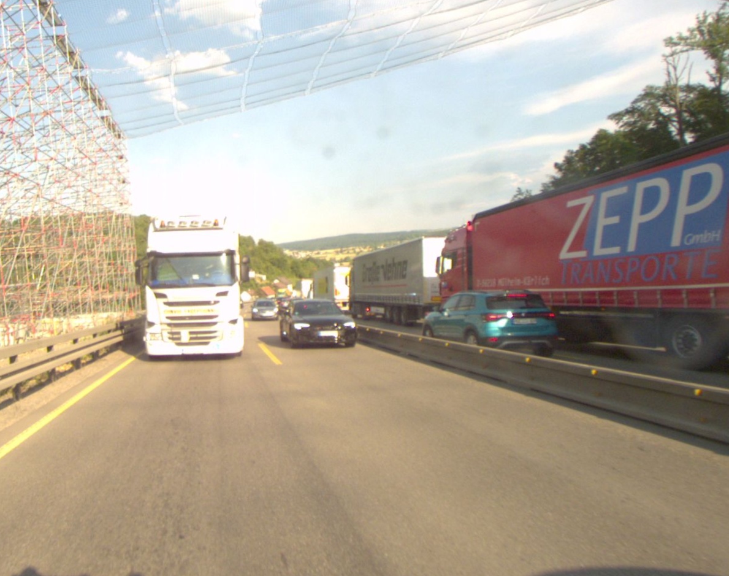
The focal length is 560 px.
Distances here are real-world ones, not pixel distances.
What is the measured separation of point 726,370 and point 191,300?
10774 millimetres

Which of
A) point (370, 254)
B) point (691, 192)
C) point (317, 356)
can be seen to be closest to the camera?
point (691, 192)

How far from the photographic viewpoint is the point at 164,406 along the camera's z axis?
8.17 meters

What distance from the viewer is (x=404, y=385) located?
10.6m

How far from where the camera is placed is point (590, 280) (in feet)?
47.0

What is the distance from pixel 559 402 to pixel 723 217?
4.84m

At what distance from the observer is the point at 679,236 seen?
1207 cm

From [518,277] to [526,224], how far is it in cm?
145

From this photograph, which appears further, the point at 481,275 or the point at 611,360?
the point at 481,275

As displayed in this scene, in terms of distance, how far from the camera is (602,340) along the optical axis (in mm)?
14049

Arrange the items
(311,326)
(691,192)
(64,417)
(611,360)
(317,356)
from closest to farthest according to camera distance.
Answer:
(64,417)
(691,192)
(611,360)
(317,356)
(311,326)

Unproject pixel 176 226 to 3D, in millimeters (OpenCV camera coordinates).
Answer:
(-4655, -1537, 13140)

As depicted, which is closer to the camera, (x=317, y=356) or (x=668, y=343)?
(x=668, y=343)

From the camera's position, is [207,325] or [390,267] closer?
[207,325]

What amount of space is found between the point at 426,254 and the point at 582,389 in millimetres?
16622

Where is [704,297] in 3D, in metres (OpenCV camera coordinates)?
(5.46, 0.20, 11.61)

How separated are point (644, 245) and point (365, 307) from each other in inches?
918

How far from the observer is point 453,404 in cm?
880

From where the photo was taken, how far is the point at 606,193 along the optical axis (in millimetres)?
13881

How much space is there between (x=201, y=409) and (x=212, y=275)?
332 inches

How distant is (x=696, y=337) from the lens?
12.0 meters

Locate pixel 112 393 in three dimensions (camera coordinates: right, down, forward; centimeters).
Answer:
(-450, 189, 915)

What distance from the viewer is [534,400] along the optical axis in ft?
30.4
